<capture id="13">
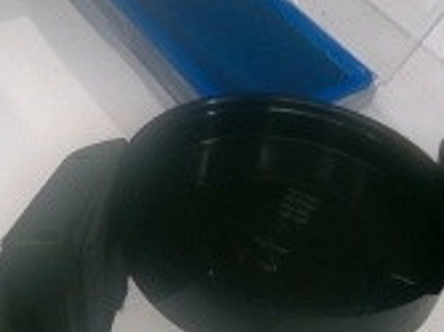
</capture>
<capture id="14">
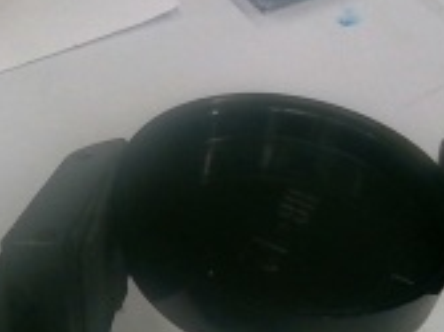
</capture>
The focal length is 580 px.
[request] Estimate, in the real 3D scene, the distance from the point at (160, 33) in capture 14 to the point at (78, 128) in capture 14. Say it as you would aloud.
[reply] Five centimetres
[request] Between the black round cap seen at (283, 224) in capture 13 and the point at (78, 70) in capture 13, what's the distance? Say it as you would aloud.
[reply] Eighteen centimetres
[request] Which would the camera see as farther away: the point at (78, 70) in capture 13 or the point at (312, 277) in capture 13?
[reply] The point at (78, 70) in capture 13
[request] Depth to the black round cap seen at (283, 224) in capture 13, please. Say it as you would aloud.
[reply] Nine centimetres
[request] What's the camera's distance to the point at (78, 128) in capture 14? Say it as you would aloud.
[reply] Eighteen centimetres
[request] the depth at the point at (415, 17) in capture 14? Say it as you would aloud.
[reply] Twenty-five centimetres
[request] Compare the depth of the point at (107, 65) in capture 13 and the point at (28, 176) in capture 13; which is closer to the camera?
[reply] The point at (28, 176) in capture 13
